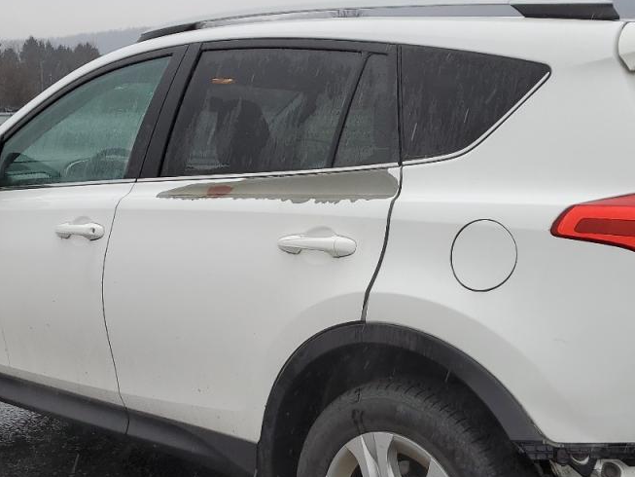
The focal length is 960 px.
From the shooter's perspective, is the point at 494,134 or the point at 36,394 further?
the point at 36,394

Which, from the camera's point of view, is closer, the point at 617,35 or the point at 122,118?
the point at 617,35

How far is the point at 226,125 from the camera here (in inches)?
130

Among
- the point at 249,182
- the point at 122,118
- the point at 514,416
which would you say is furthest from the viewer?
the point at 122,118

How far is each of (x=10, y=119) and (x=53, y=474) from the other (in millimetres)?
1568

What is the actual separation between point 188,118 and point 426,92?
1.00 metres

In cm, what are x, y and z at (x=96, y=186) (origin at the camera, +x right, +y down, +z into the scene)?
(-82, -19, 366)

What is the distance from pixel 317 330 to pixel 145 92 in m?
1.33

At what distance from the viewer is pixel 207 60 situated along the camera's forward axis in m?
3.45

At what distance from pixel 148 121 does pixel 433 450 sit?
1.68 m

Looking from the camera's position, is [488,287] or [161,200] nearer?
[488,287]

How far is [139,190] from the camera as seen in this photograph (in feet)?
11.3

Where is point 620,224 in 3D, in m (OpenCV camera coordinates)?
(0.72, -0.03, 2.26)

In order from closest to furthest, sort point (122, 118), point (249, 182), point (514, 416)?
point (514, 416) → point (249, 182) → point (122, 118)

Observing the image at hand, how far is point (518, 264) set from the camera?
7.83 feet

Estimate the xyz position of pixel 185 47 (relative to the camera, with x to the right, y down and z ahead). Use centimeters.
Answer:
(-47, -68, 354)

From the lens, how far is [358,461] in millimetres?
2747

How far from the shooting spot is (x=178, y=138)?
3.43 meters

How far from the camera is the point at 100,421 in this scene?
3.60m

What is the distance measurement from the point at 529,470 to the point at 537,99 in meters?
0.98

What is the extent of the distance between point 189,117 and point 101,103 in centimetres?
56

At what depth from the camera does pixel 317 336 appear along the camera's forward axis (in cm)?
278

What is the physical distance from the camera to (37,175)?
13.1ft
